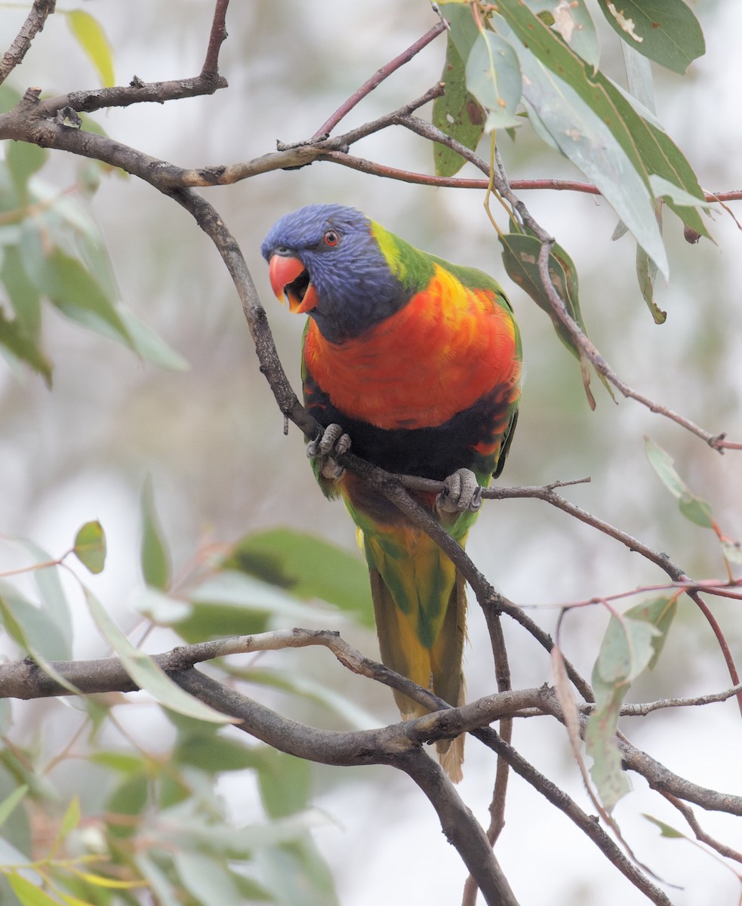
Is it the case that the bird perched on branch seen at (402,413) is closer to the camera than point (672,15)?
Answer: No.
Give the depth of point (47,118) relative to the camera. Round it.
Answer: Depth: 41 centimeters.
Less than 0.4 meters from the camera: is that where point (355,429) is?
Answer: No.
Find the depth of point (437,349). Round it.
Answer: Depth: 54 centimeters.
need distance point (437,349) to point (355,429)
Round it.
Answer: Close to 5 centimeters.
